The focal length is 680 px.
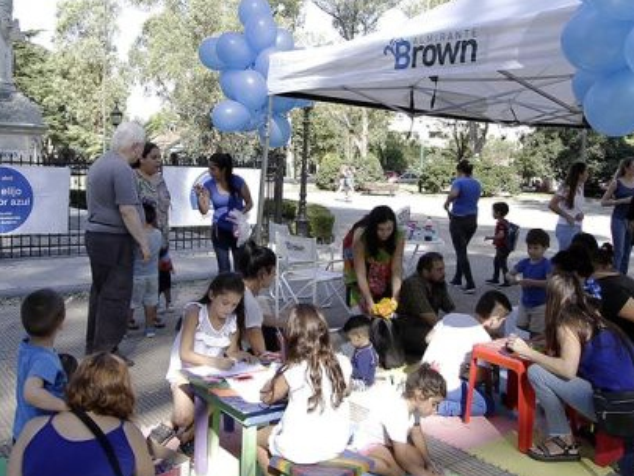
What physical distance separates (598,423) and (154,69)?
2478 cm

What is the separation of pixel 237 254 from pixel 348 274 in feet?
5.61

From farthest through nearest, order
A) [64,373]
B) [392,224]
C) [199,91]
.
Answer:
[199,91] > [392,224] > [64,373]

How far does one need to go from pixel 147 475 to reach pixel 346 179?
27924 mm

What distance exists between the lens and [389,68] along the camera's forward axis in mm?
5435

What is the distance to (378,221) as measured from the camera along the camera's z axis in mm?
5658

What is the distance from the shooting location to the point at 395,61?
17.6 feet

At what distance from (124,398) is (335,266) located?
7.74 meters

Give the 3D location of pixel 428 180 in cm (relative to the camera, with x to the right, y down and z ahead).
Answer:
(594, -313, 3647)

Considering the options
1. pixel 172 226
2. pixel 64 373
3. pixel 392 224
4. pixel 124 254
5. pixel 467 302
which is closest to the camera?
pixel 64 373

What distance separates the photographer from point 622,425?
3.77 m

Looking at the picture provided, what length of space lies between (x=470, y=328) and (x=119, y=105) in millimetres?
26837

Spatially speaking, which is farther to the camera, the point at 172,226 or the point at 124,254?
the point at 172,226

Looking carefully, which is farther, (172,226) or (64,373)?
(172,226)

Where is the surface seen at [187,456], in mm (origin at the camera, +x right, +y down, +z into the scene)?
(-740, 1226, 3913)

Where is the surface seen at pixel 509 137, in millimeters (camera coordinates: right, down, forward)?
(15556, -8281, 54975)

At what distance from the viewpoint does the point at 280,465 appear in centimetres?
305

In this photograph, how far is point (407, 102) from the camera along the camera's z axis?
8.06 meters

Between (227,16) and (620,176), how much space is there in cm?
1961

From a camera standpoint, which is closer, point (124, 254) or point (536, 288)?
point (124, 254)

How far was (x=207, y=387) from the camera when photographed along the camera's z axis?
3.48m

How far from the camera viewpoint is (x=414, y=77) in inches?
207

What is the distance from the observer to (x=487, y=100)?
8147 mm
